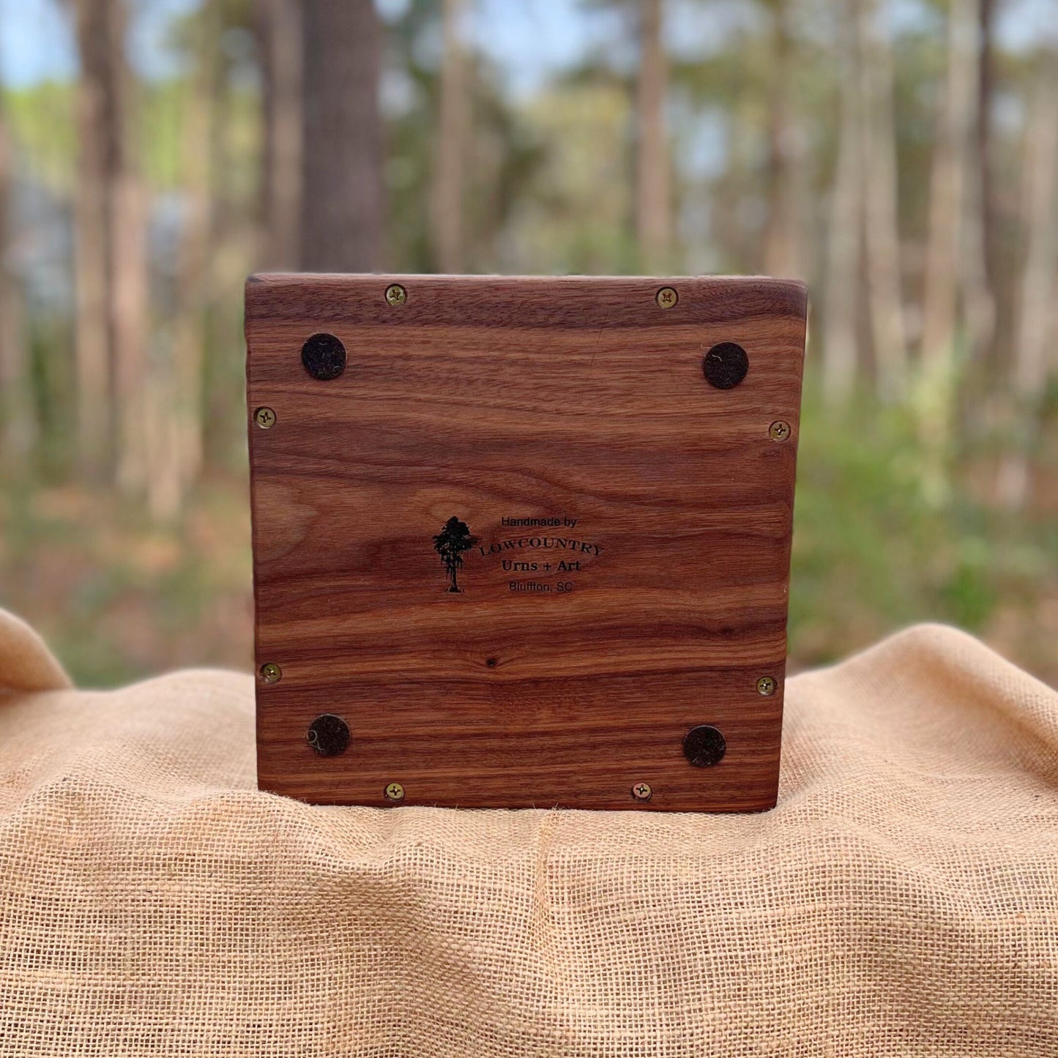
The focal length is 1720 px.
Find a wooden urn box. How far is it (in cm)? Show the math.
Location: (522, 537)
Opposite edges: (255, 512), (788, 563)
Size in pixels = √((788 - 255)² + (563 - 512)²) = 535 px
Physical size ≈ 18.0 cm
Distance from the camera = focal length · physical size / size in pixels = 1720 · 18.0 / 535 = 57.9 cm
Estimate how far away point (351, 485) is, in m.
0.572
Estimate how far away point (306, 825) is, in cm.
55.9
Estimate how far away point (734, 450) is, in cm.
57.6
